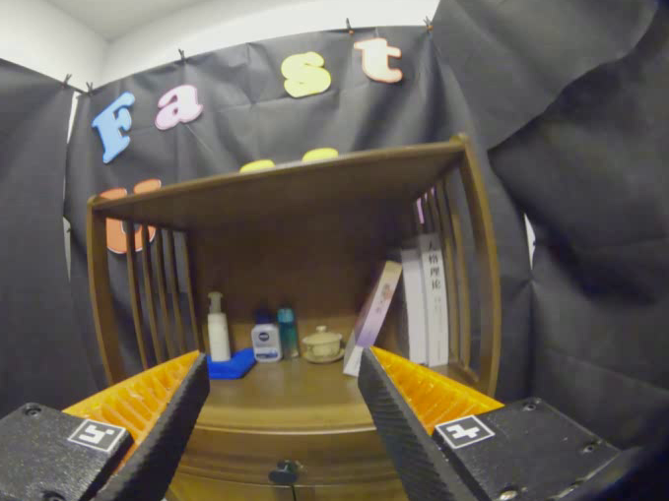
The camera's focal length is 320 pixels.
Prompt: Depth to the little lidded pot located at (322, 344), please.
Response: 61.8 cm

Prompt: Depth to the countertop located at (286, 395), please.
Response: 48.1 cm

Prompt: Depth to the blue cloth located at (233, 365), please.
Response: 58.7 cm

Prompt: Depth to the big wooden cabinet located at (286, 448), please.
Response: 34.0 cm

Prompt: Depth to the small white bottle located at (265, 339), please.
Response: 66.4 cm

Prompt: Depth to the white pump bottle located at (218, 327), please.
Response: 66.0 cm

